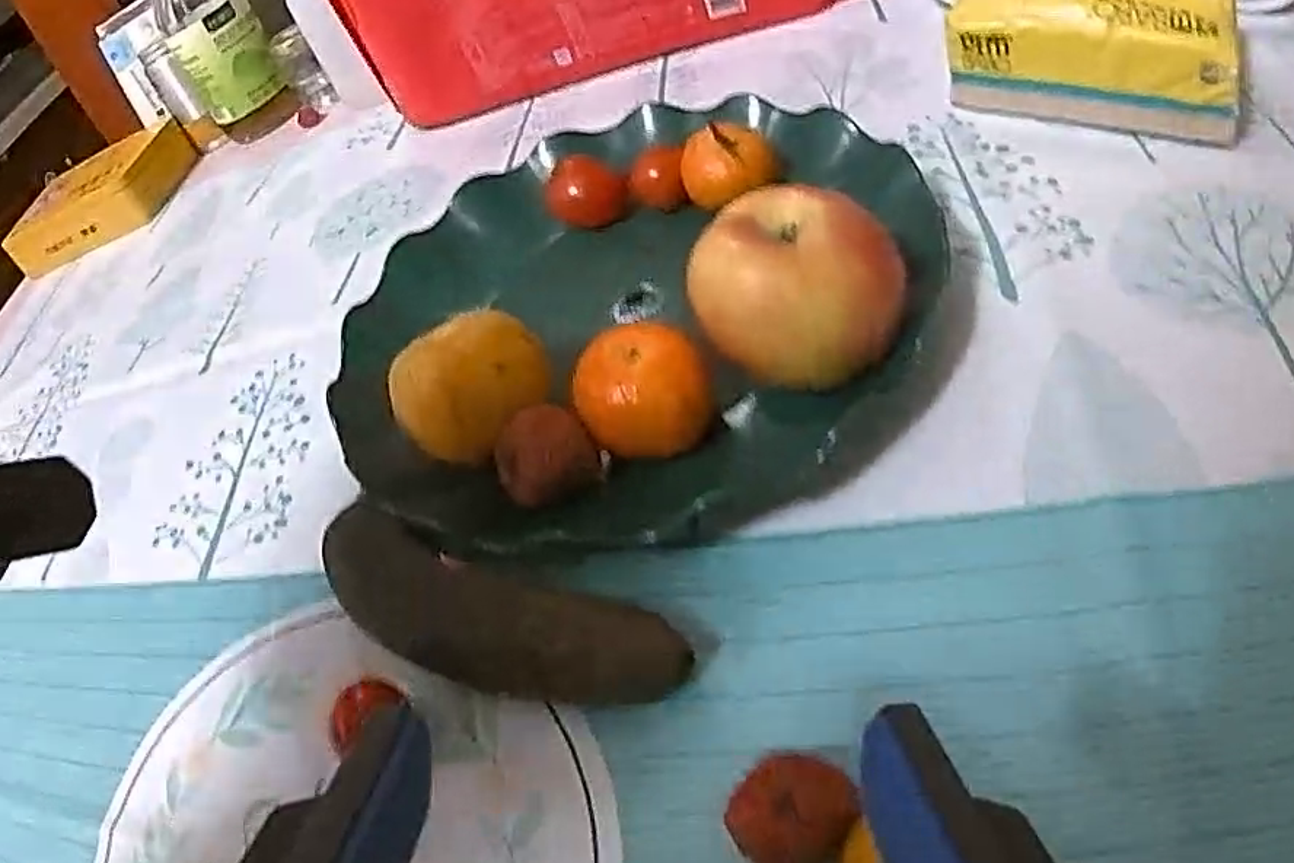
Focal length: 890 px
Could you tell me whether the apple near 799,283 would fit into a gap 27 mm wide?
no
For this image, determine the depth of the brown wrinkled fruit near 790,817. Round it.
It's about 8 in away.
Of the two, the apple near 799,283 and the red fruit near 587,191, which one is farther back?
It's the red fruit.
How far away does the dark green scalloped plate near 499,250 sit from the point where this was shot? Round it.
Roughly 15 in.
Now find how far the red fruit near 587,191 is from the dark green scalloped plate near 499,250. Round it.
Roughly 2 in in a straight line.
